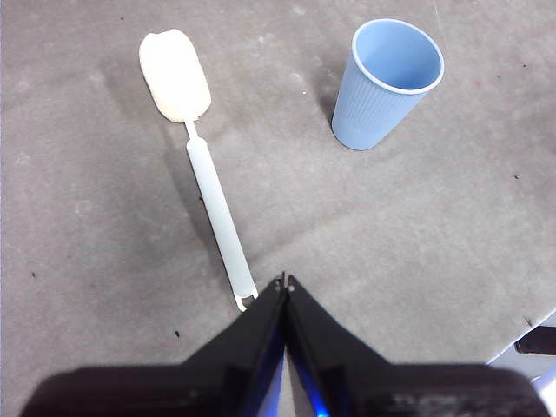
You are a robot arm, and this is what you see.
What's the minimum gripper opening that fits around the handle at <236, 265>?
Around 1.9cm.

the cup at <394, 65>, width
Around 7.3cm.

How far back from the lens is the handle at <236, 265>?
Around 33.6cm.

